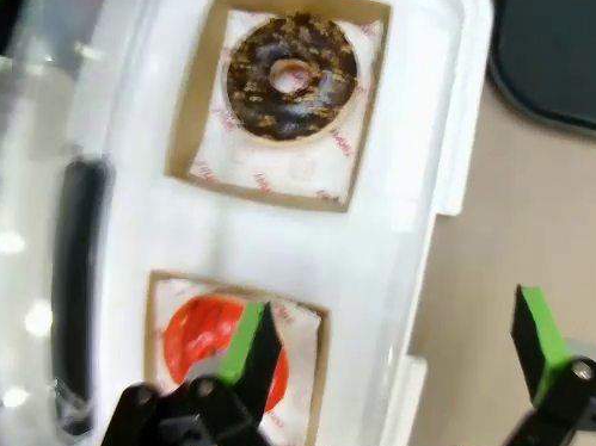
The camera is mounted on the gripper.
Side to side, the width of the donut located at <301, 45> is about 8.9 cm.
Measured from the camera, the donut located at <301, 45> is 28.1 cm away.
